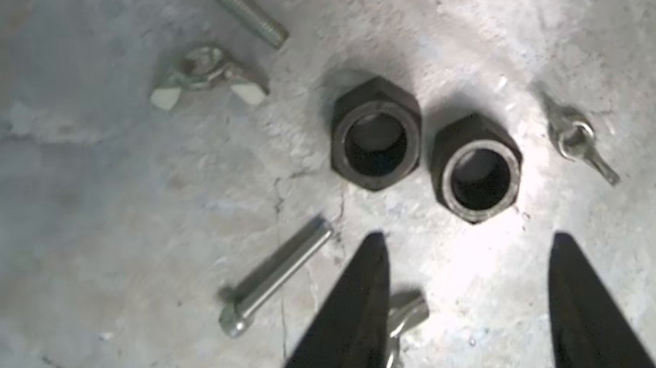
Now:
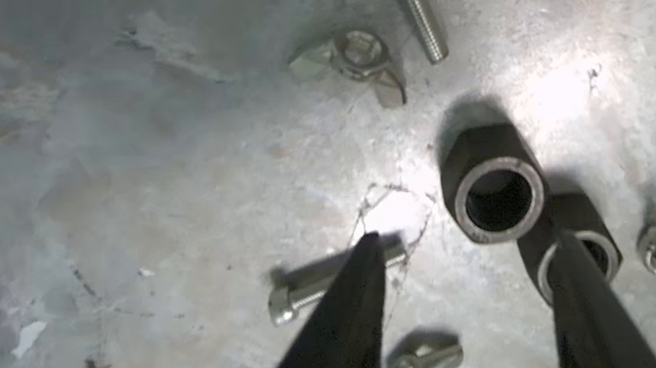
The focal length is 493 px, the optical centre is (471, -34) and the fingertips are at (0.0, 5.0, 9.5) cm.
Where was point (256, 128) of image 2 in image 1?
[150, 169]
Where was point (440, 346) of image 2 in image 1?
[403, 303]
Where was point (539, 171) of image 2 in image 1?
[409, 105]
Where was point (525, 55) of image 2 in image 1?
[366, 11]
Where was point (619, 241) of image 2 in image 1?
[525, 144]
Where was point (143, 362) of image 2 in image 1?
out of view
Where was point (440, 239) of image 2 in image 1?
[361, 206]
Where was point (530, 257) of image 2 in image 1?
[439, 186]
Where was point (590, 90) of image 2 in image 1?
[440, 18]
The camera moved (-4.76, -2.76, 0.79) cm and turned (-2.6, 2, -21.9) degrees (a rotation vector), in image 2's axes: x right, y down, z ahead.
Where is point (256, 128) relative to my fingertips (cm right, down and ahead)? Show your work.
In image 1: (150, 169)
Lens distortion: small
With the camera's turn undone = (150, 169) rotated by (2.6, -2, 21.9) degrees = (80, 10)
Shift in x = 80 - 256 = -176 px
Pixels from centre = 80 - 471 = -391 px
Depth = (focal length * move right - pixels from centre * move ahead) / shift = (493 * (-4.76) - (-391) * 0.79) / (-176) = (-2346.68 - (-308.89)) / (-176) = -2037.79 / (-176) = 11.6 cm
Right of the camera ~ -5.1 cm
Down from the camera ~ 3.6 cm
From the fingertips = (right, down, depth) - fingertips = (-5.1, 3.6, 11.6) - (0.0, 5.0, 9.5) = (-5.1, -1.4, 2.1) cm
Is that point where the fingertips would close? no
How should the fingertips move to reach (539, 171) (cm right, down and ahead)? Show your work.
In image 1: (409, 105)
Lens distortion: small
With the camera's turn undone = (409, 105) rotated by (2.6, -2, 21.9) degrees = (349, 46)
Shift in x = 349 - 539 = -190 px
Pixels from centre = 349 - 471 = -122 px
Depth = (focal length * move right - pixels from centre * move ahead) / shift = (493 * (-4.76) - (-122) * 0.79) / (-190) = (-2346.68 - (-96.38)) / (-190) = -2250.3 / (-190) = 11.8 cm
Right of the camera ~ 1.6 cm
Down from the camera ~ 4.6 cm
From the fingertips = (right, down, depth) - fingertips = (1.6, 4.6, 11.8) - (0.0, 5.0, 9.5) = (1.6, -0.4, 2.3) cm
Is that point where the fingertips would close? no
